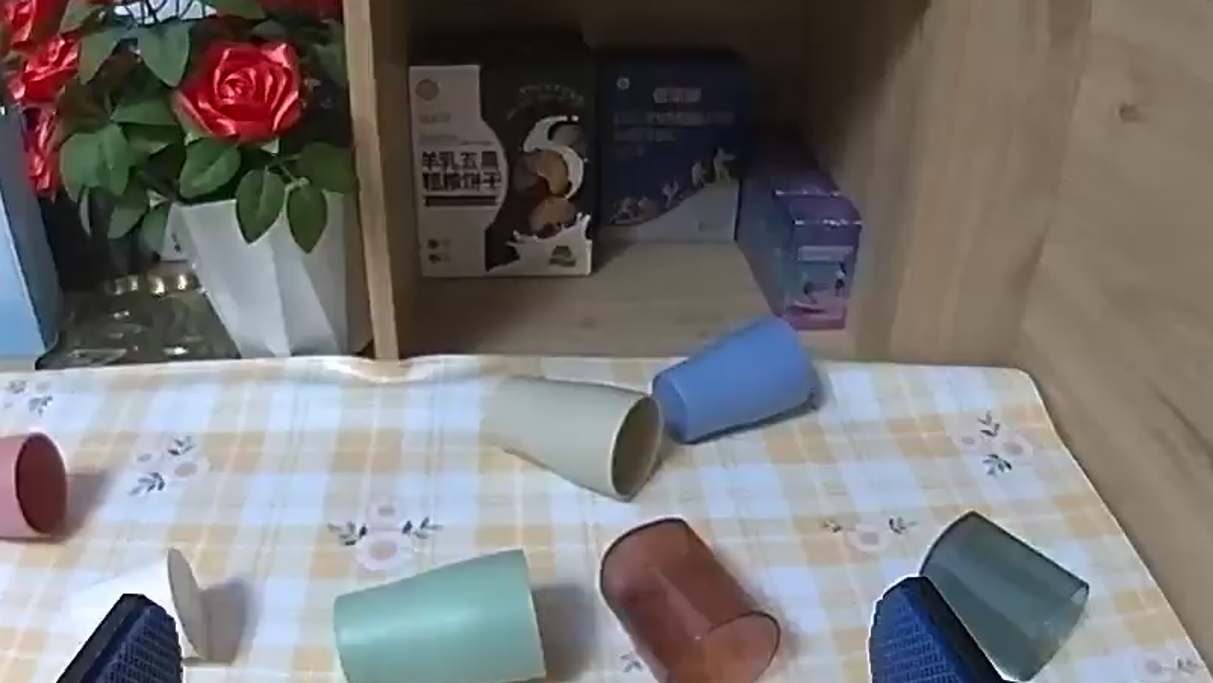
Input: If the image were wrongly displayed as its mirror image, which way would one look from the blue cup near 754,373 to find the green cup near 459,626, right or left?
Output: Right.
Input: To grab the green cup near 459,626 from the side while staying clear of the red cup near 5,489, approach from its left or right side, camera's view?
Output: Right.
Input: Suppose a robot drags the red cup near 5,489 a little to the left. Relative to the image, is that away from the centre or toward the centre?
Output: Away from the centre.
